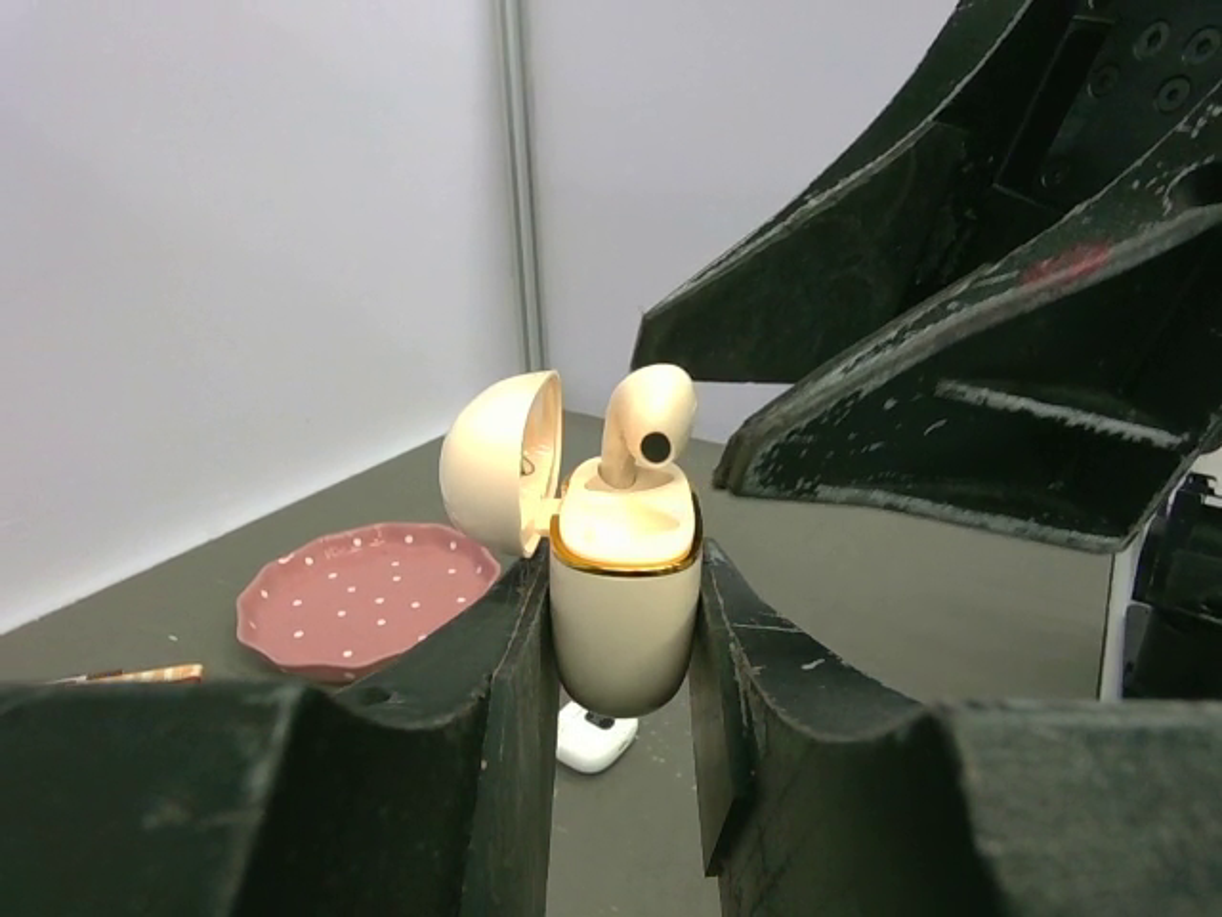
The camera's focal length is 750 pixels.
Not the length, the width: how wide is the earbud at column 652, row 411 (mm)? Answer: Looks like 14 mm.
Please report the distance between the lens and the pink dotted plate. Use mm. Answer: Maybe 574 mm.
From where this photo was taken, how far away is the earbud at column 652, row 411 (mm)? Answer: That's 120 mm.
